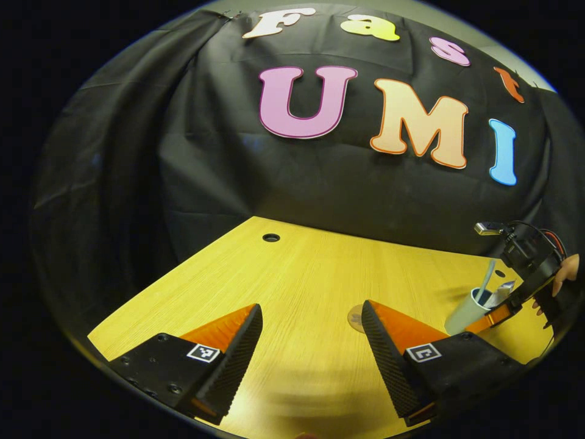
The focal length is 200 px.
<question>Who is nearer to the camera, the spot at (270, 187) or the spot at (419, 147)?</question>
<answer>spot at (419, 147)</answer>
<question>How far away from the viewer does the spot at (262, 154) sit (cm)? A rough figure will do. Digits only.</question>
<answer>62</answer>
<question>What's the z-distance of the spot at (329, 256) from the camera (cm)? A rough figure will do. Digits only.</question>
<answer>53</answer>
